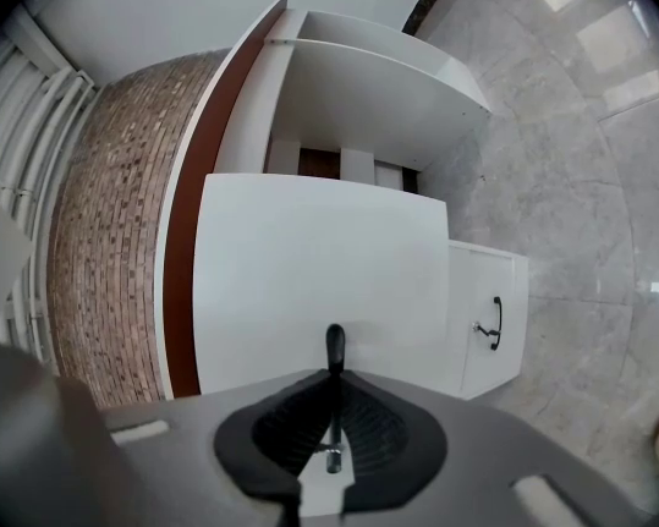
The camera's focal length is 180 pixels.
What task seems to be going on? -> Handling a cabinet door or drawer
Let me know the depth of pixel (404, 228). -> 136 mm or so.
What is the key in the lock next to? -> A black handle
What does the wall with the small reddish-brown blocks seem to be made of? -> It seems to be made of brick or brick-like tiles.
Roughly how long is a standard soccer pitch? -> A standard soccer pitch is roughly 105 metres long.
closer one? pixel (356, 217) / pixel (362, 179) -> Should be pixel (356, 217).
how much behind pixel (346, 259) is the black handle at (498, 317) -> Estimated 191 mm.
